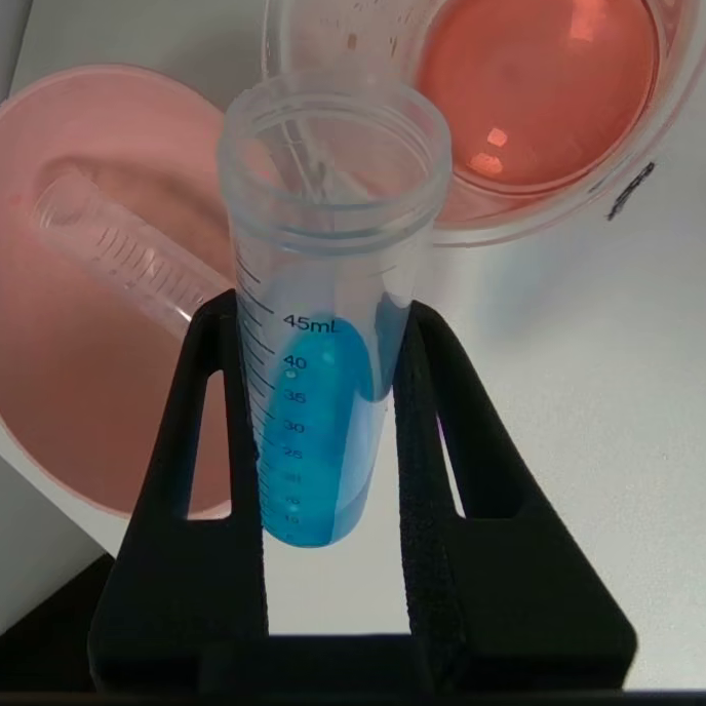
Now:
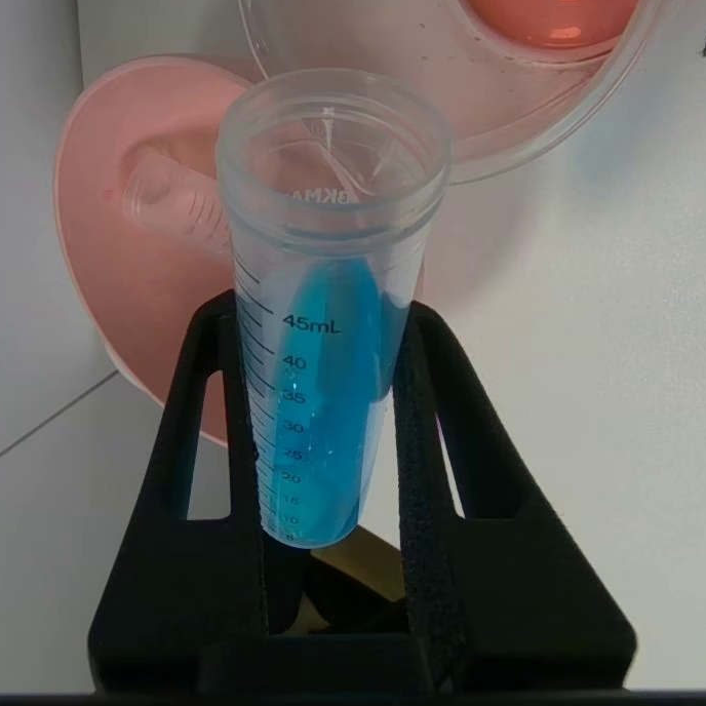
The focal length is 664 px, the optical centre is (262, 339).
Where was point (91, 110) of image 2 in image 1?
[31, 105]
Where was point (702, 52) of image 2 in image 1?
[608, 216]
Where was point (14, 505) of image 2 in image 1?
out of view
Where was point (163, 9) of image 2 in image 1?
[120, 42]
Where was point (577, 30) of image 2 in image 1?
[507, 166]
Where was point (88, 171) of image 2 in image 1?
[3, 171]
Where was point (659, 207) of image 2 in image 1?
[546, 341]
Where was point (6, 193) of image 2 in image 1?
out of view
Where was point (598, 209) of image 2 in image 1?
[493, 332]
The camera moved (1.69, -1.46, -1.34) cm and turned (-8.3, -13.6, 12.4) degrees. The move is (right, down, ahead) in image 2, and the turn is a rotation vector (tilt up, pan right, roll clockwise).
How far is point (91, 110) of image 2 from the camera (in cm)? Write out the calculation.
In image 1: (31, 105)
Lens distortion: small
With the camera's turn undone = (31, 105) rotated by (8.3, 13.6, -12.4) degrees = (134, 49)
Shift in y = 49 - 110 = -61 px
Pixels from centre = 49 - 339 = -290 px
Depth = (focal length * move down - pixels from centre * move ahead) / shift = (664 * (-1.46) - (-290) * (-1.34)) / (-61) = (-969.44 - 388.6) / (-61) = -1358.04 / (-61) = 22.3 cm
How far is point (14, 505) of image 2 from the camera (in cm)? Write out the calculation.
In image 1: out of view, so can't triangulate
Estimated depth ~ 42.9 cm
